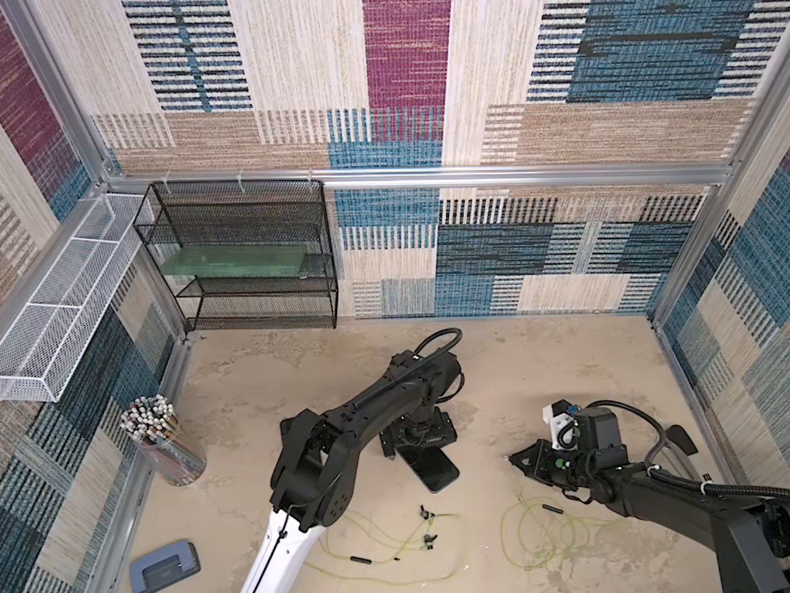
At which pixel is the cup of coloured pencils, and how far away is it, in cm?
(178, 458), 91.2 cm
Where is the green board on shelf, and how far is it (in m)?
(198, 260), 0.996 m
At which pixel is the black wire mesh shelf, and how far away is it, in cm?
(247, 252), 110.2 cm
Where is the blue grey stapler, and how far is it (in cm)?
(175, 561), 84.8 cm
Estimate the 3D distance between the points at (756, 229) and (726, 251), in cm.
9.2
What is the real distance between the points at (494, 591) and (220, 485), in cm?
54.3
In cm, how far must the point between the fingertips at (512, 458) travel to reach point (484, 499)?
9.2
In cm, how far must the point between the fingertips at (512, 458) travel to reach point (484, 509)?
10.7
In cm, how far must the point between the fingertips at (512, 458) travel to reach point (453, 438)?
11.5
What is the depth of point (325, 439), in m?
0.649
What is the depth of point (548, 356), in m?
1.169
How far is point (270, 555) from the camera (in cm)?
63.5
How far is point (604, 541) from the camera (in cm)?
88.6
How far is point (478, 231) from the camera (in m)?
1.094
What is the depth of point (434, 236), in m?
1.101
